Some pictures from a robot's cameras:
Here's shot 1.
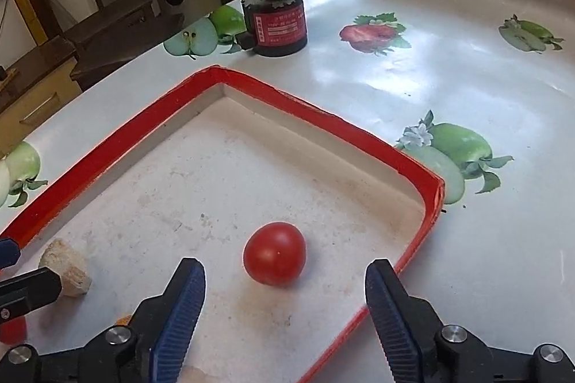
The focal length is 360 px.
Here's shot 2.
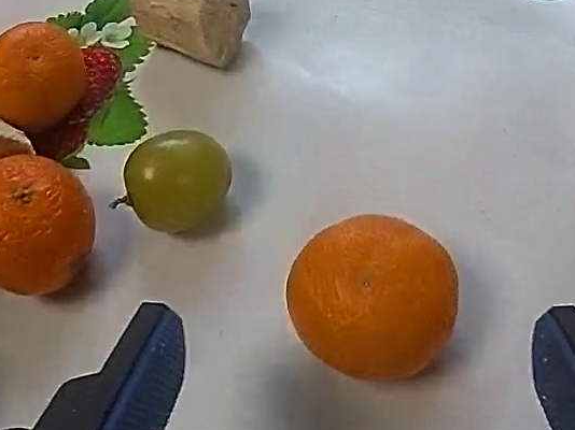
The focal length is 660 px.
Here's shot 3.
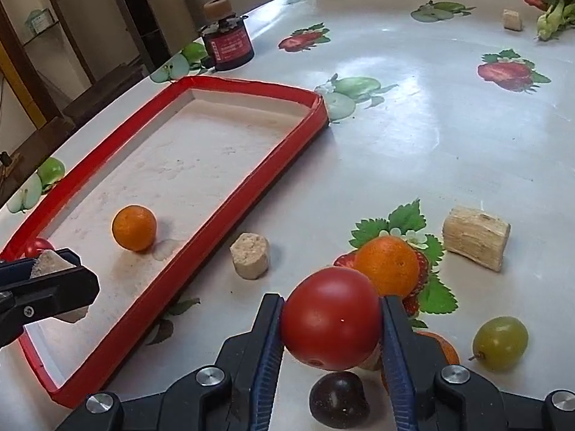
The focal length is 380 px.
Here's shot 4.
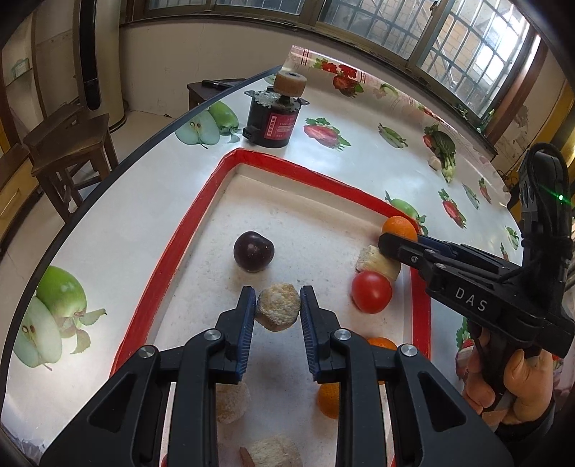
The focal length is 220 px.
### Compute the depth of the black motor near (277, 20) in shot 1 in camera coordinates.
Around 0.297 m

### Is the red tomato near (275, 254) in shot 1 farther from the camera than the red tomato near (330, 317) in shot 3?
Yes

